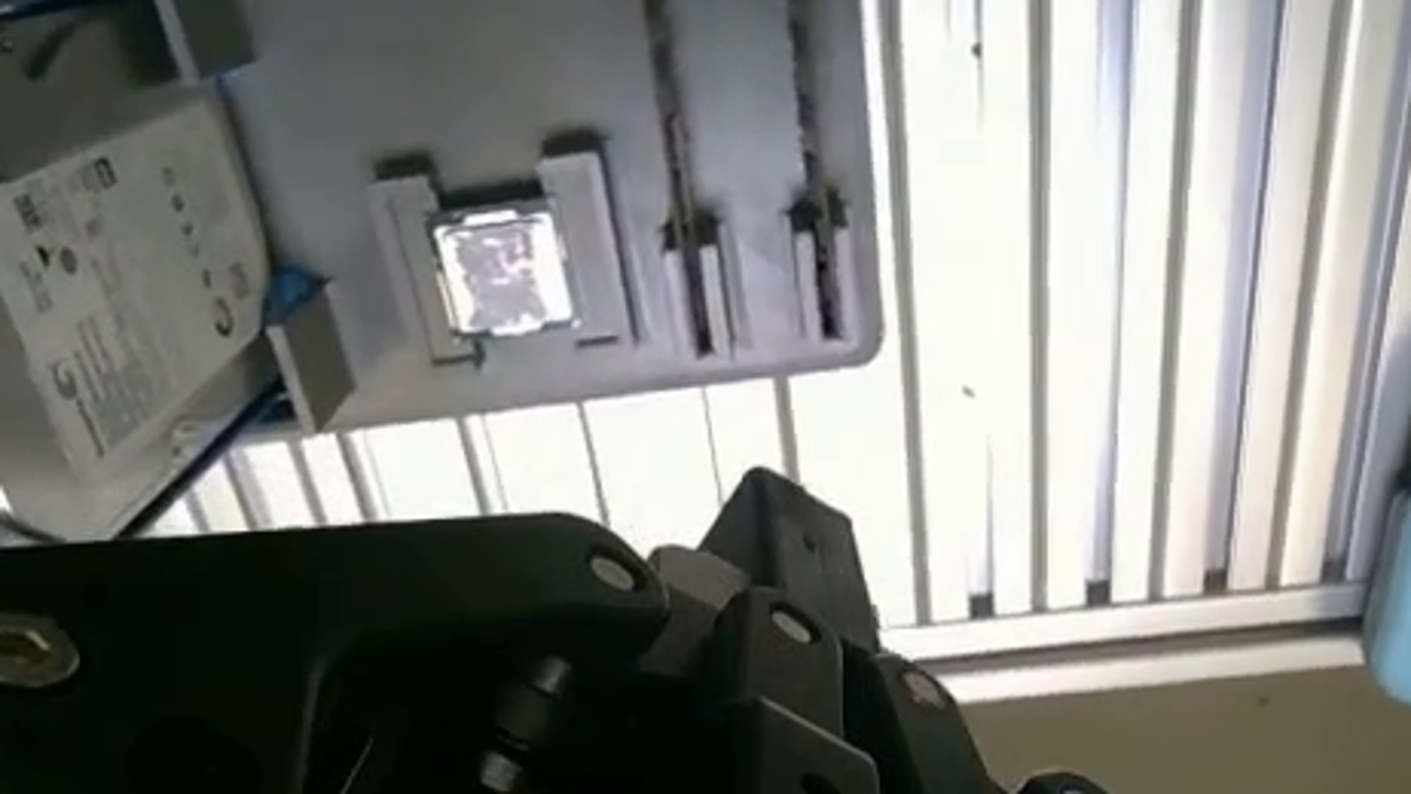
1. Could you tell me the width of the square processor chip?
0.035 m
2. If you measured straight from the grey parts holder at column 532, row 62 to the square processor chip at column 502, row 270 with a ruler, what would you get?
0.055 m
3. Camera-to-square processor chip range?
0.336 m
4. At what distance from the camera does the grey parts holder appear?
0.318 m
